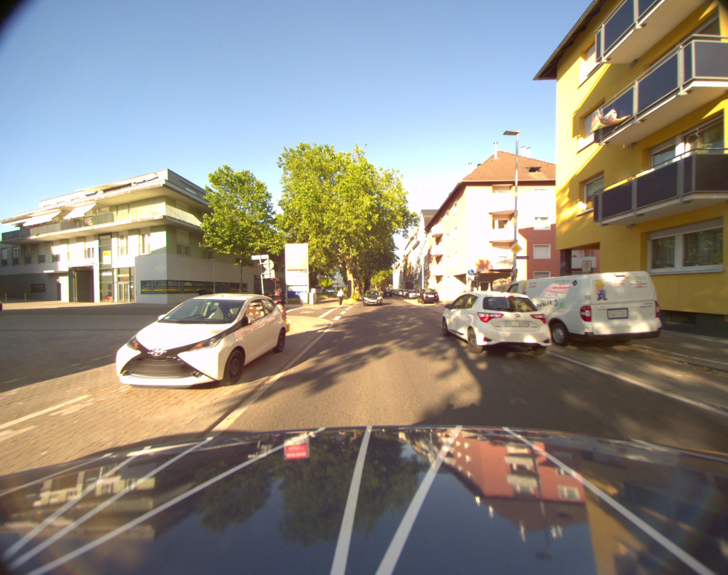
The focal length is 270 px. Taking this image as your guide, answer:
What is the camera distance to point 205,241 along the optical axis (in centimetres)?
3330

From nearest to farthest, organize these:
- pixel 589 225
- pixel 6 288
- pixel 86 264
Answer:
pixel 589 225, pixel 86 264, pixel 6 288

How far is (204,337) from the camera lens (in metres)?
4.25

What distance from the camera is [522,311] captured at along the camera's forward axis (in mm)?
6626

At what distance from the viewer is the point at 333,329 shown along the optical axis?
37.9 ft

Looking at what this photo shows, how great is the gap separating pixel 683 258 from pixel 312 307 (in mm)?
21634

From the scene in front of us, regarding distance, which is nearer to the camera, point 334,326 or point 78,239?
point 334,326

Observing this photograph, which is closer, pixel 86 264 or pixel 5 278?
pixel 86 264

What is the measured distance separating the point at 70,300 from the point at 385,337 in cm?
4539

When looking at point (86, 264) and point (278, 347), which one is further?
point (86, 264)

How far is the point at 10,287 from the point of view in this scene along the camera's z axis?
40913 mm

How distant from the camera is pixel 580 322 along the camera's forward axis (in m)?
6.20

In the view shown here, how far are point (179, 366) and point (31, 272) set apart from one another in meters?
55.9

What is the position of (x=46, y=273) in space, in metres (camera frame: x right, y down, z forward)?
(-39.97, -1.76, 34.43)

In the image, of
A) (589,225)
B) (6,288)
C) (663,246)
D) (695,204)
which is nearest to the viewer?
(695,204)

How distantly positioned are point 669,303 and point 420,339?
25.2 feet

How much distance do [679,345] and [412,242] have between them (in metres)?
62.6

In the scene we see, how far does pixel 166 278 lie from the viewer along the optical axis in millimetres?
26945

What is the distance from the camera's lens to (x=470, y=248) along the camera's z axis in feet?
84.3

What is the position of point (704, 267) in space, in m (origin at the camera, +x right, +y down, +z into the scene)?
(9.77, -0.56, 7.38)

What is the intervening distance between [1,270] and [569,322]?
70612 mm

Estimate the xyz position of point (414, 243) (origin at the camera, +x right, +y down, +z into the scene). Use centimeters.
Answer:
(1246, -1060, 6500)

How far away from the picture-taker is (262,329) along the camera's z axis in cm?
565
